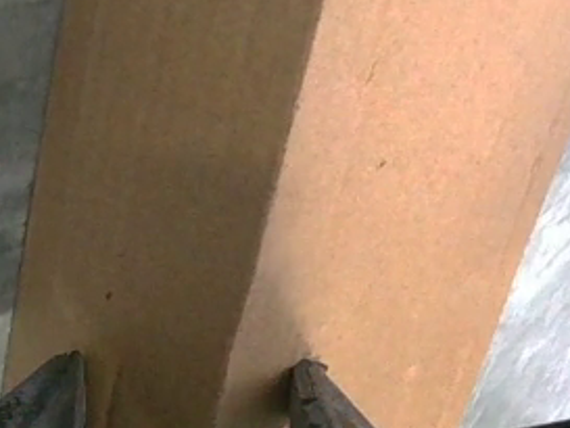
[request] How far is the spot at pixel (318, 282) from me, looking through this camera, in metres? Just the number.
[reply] 0.139
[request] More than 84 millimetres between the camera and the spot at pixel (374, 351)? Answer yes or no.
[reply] yes
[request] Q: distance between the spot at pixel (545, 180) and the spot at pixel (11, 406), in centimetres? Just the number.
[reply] 12.8
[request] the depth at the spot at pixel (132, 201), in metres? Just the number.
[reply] 0.136
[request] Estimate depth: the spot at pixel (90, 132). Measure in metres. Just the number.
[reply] 0.140
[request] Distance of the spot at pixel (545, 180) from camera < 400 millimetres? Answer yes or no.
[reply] yes
